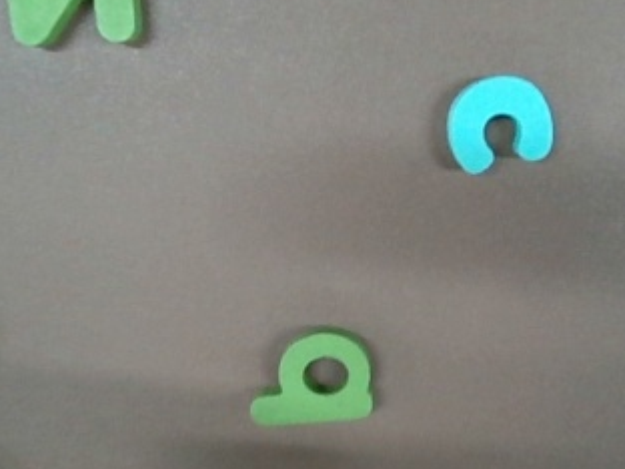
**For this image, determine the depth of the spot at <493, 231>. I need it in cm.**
19.9

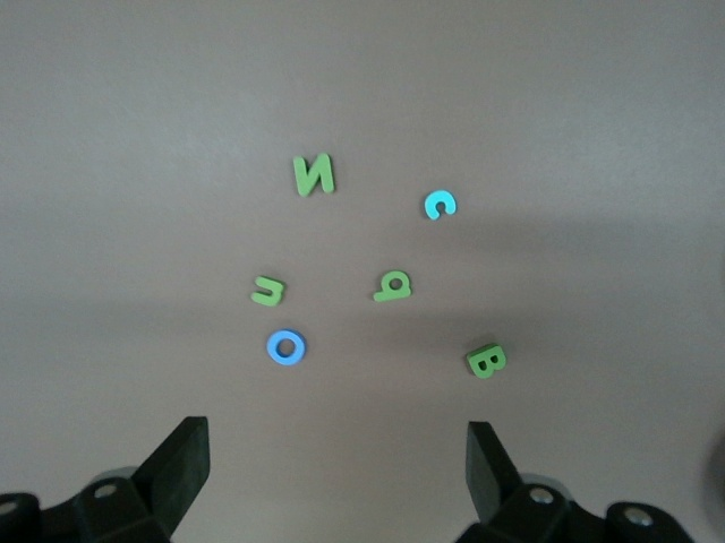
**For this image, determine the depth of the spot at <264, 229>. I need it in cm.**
37.7

